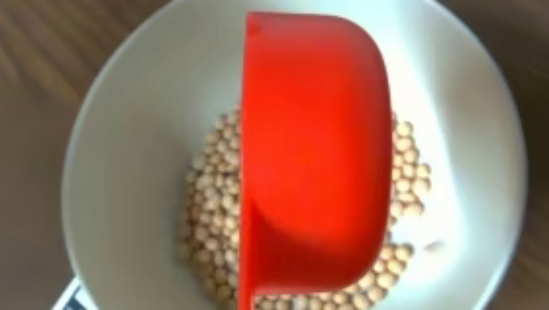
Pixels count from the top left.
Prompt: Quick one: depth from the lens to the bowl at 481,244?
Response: 9.0 in.

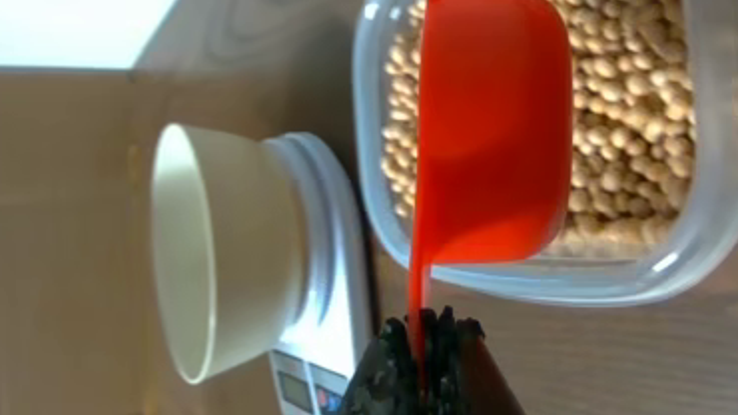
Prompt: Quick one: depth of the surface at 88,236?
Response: 45.0 in.

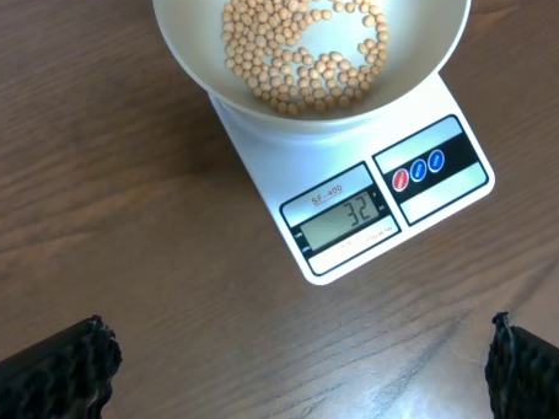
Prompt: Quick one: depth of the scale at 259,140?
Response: 10.8 in.

